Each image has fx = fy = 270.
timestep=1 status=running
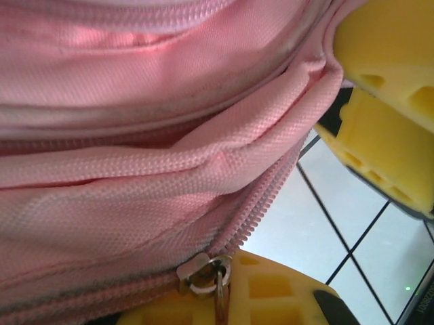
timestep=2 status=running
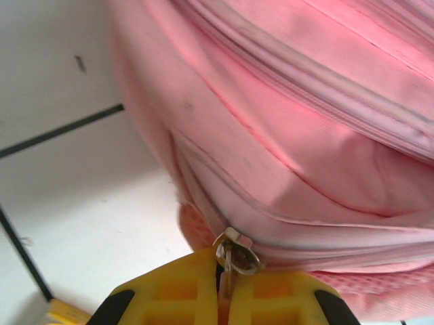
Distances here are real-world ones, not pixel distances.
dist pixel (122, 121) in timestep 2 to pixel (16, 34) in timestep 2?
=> Approximately 64 mm.
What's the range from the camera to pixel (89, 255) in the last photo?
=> I'd say 143 mm.
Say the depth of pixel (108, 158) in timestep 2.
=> It's roughly 145 mm from the lens.
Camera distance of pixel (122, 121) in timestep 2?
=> About 148 mm.
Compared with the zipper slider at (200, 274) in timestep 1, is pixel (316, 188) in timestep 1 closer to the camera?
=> no
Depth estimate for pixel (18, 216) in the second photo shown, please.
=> Depth: 132 mm.
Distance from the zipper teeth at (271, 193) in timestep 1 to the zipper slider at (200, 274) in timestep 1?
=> Around 35 mm, point to point.
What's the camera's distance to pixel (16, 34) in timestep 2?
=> Close to 132 mm.
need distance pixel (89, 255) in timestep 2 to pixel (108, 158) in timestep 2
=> Somewhere around 53 mm.
